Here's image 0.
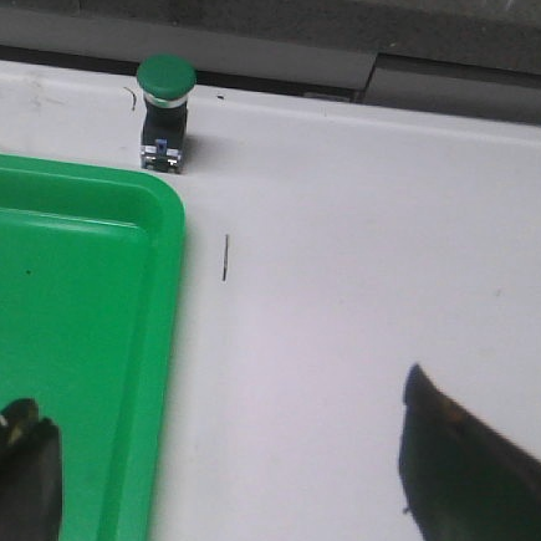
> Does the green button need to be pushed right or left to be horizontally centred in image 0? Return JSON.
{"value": "right"}
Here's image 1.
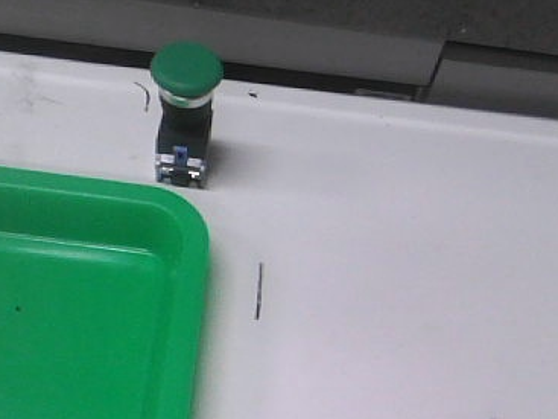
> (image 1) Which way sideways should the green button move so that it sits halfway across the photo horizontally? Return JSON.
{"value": "right"}
